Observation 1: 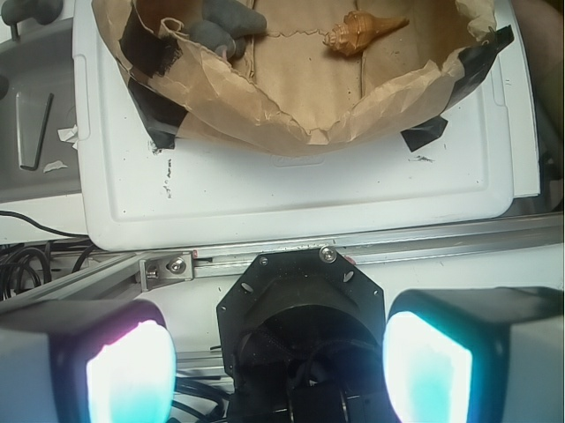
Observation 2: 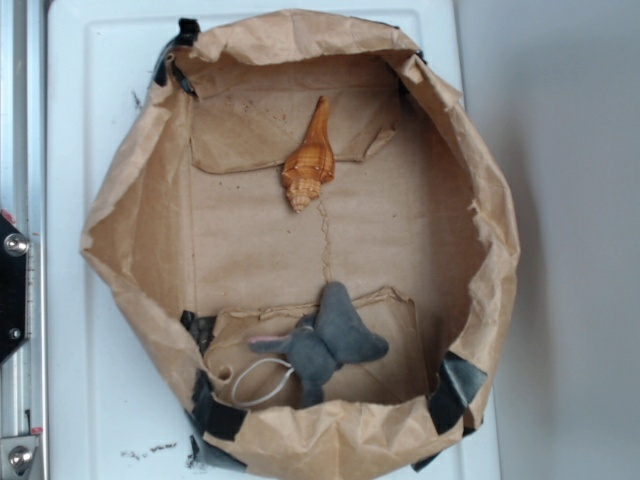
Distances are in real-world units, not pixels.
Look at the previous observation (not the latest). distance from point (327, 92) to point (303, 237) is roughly 133 mm
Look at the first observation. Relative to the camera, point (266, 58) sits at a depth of 261 mm.
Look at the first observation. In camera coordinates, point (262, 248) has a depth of 262 mm.
